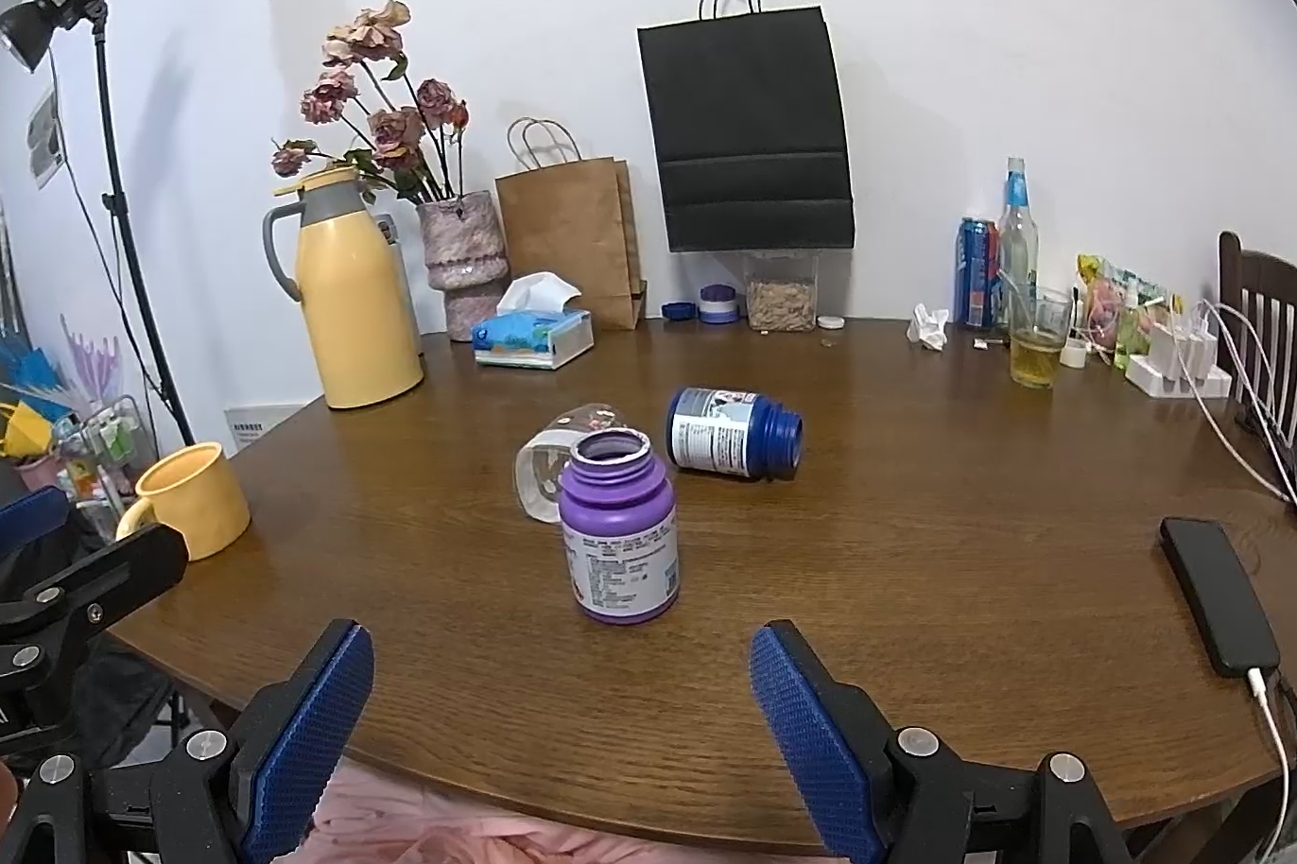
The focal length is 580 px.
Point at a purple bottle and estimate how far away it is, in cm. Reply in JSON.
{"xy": [619, 527], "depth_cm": 28.7}
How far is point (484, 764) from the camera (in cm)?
24.8
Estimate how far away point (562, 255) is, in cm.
84.6
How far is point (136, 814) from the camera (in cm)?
5.6
